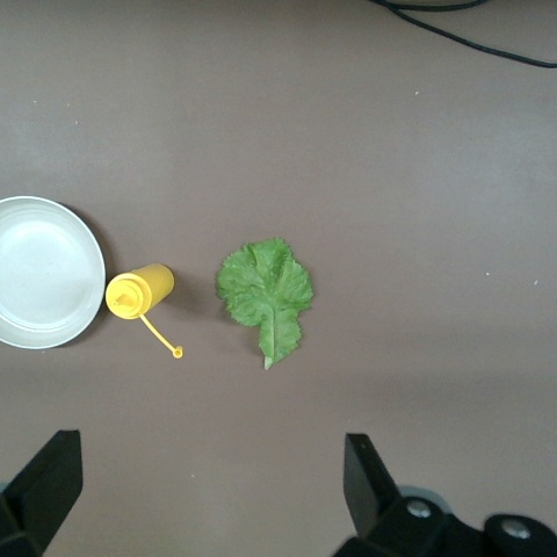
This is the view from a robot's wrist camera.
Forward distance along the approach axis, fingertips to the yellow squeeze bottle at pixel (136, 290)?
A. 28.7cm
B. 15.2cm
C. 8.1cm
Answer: A
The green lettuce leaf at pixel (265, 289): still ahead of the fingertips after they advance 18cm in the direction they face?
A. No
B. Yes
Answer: B
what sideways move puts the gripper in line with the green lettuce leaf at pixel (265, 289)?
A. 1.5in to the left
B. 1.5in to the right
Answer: B
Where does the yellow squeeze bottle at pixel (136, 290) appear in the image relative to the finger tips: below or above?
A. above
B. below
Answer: A
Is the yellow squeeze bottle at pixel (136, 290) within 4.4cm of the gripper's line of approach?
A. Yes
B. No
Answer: B
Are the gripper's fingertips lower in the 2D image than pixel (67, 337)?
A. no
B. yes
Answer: B
